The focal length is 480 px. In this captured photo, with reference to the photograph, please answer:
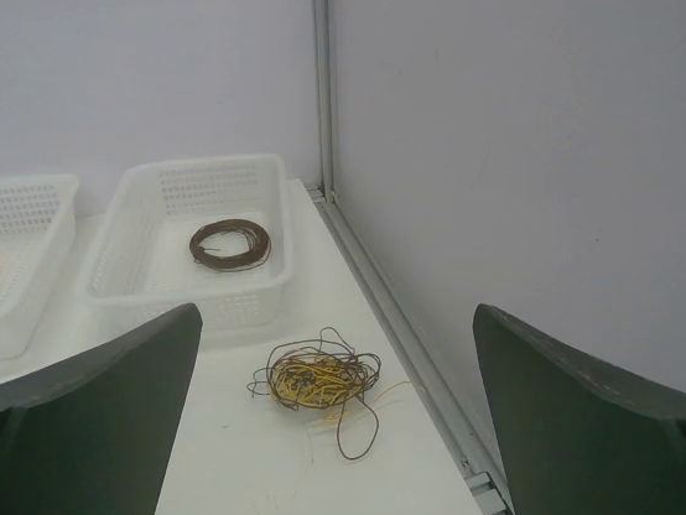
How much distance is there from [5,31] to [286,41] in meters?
0.416

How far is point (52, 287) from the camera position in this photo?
70.6 centimetres

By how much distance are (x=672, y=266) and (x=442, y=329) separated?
13.70 inches

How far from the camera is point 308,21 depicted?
81.5 cm

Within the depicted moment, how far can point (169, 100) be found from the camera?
812 mm

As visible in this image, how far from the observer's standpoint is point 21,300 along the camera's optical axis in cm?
57.2

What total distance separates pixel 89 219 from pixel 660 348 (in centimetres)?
88.1

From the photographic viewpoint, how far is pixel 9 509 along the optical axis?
0.066 meters

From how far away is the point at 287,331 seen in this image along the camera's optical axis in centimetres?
64.8

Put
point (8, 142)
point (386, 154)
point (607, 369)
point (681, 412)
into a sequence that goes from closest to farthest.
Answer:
point (681, 412)
point (607, 369)
point (386, 154)
point (8, 142)

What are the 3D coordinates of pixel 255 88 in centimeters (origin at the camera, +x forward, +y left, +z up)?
(84.9, 15.4, 29.8)

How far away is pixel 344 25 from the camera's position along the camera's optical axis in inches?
29.56

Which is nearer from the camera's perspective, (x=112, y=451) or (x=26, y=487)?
(x=26, y=487)

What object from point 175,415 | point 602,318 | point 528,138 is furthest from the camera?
point 528,138

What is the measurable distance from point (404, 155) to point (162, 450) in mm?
568

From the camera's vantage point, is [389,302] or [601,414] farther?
[389,302]

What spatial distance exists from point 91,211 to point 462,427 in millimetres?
744

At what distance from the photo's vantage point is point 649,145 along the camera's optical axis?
0.303 m

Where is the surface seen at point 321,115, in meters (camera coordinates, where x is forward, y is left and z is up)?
(0.911, 0.041, 0.267)

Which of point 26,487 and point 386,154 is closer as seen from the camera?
point 26,487

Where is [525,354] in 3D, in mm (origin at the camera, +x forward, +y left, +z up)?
(108, -41, -22)

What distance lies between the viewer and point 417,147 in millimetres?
600

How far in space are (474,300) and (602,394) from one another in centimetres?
47.1
